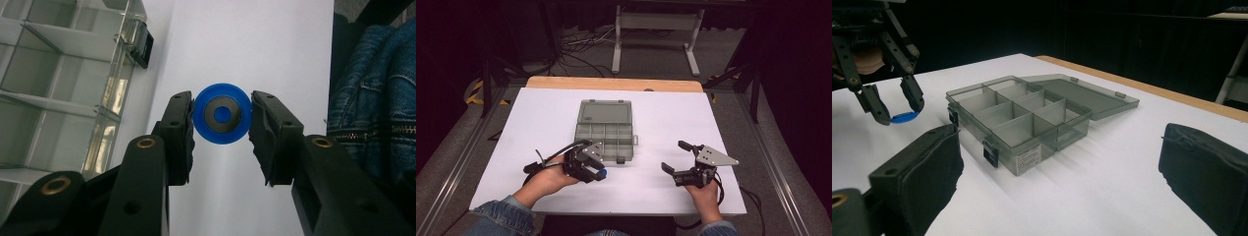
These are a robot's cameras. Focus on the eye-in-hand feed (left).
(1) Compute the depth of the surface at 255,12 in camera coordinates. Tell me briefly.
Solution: Close to 19.3cm.
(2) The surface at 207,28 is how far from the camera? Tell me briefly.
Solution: About 18.8cm.
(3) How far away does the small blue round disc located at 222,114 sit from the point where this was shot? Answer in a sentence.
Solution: The depth is 9.5cm.
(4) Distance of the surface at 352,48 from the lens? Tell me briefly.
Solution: Roughly 27.8cm from the viewpoint.
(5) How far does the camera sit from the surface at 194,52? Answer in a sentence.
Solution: I'd say 18.3cm.
